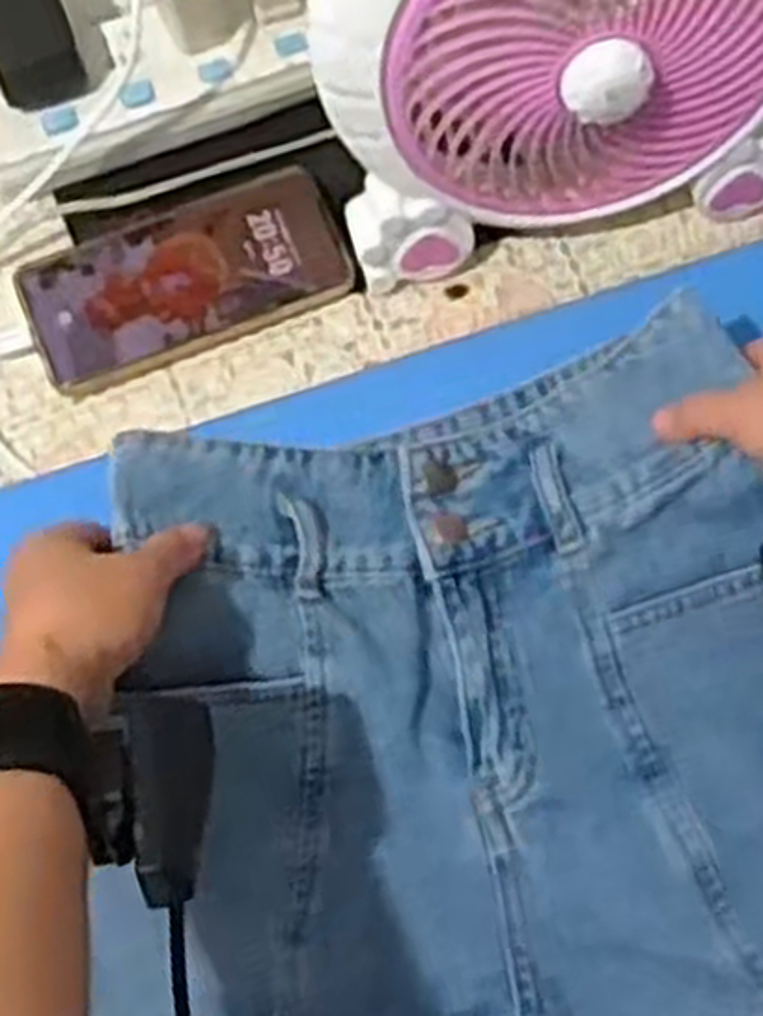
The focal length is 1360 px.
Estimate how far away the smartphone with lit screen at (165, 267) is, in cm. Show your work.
Opposite edges: (31, 337), (340, 220)
Physical size ≈ 16.7 cm
Apparent size = √((340 - 31)² + (337 - 220)²) = 330 px
Distance = focal length · physical size / apparent size = 1360 · 16.7 / 330 = 68.8 cm
